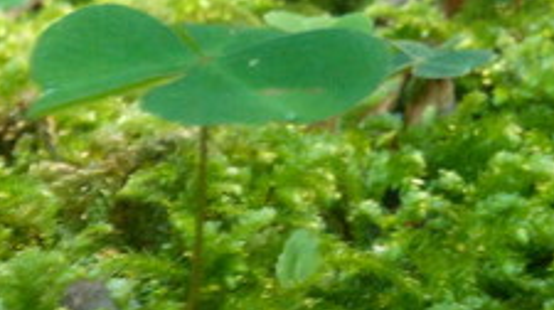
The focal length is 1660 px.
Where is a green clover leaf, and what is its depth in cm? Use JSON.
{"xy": [208, 67], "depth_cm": 15.9}
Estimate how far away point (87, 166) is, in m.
0.21
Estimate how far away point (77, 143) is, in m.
0.21
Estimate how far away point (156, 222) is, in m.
0.20
